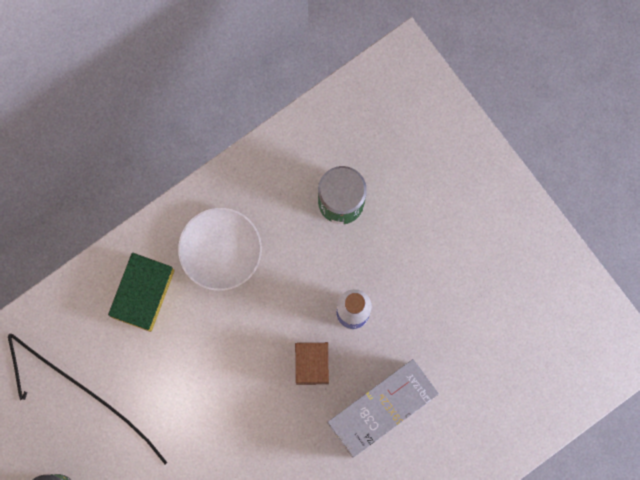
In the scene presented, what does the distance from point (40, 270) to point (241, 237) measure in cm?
103.3

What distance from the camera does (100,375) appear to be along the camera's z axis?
230.5 centimetres

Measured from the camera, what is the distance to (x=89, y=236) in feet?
10.662

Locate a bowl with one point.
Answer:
(220, 249)

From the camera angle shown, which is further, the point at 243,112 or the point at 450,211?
the point at 243,112

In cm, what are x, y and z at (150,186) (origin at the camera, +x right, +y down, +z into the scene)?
(-37.4, -11.8, 326.6)

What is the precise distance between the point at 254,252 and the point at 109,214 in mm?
1008

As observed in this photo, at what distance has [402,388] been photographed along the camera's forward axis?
2208mm

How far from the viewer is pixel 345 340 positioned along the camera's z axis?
231.3 cm

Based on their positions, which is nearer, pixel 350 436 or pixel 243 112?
pixel 350 436

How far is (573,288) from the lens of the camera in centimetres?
232.5

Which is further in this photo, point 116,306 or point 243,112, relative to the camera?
point 243,112

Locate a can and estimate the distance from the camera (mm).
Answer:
(341, 195), 2235 mm

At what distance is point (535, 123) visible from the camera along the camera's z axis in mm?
3287

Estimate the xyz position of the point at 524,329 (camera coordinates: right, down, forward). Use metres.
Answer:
(0.320, 0.140, 2.315)

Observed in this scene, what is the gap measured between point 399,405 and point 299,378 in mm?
157

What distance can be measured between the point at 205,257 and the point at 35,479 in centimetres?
43.0

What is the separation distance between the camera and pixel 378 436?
2197 millimetres

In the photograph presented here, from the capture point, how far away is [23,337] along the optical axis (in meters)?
2.314
